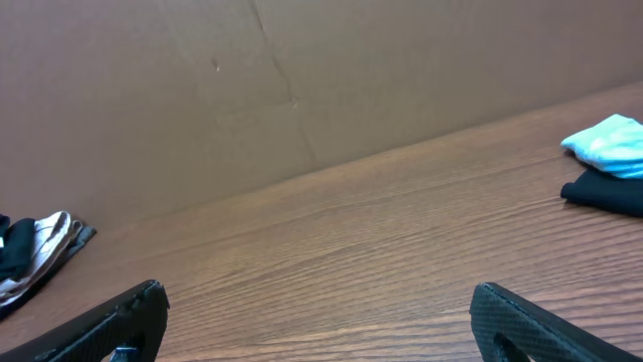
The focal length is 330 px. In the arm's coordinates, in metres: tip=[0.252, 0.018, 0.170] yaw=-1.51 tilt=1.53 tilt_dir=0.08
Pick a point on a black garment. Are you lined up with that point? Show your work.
Black garment: pixel (604, 191)
Spot straight below the gripper: below the image
Gap right in the image: about 0.243 m
Gap up in the image: about 0.219 m
Image right, in the arm's axes = (cos(yaw), sin(yaw)) = (cos(-1.51), sin(-1.51)) = (0.061, -0.998)
Image up, in the arm's axes = (-sin(yaw), cos(yaw)) = (0.998, 0.061)
Move = gap right * image right + gap up * image up = 0.243 * (0.061, -0.998) + 0.219 * (0.998, 0.061) = (0.233, -0.229) m
New position = tip + move = (0.252, 0.018) + (0.233, -0.229) = (0.485, -0.211) m
Distance to move = sqrt(0.233^2 + (-0.229)^2) = 0.327 m
Lined up (within 0.02 m)? 0.327 >= 0.02, so no
